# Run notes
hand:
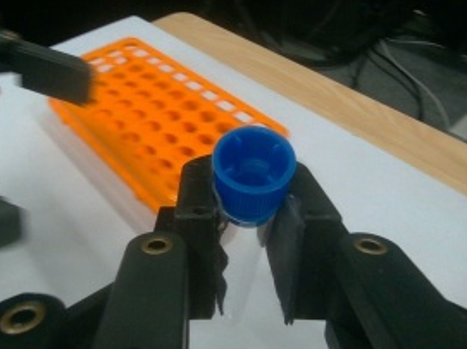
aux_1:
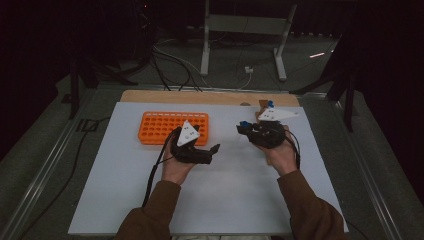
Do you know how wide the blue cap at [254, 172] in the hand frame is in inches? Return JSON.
{"answer_in": 0.7}
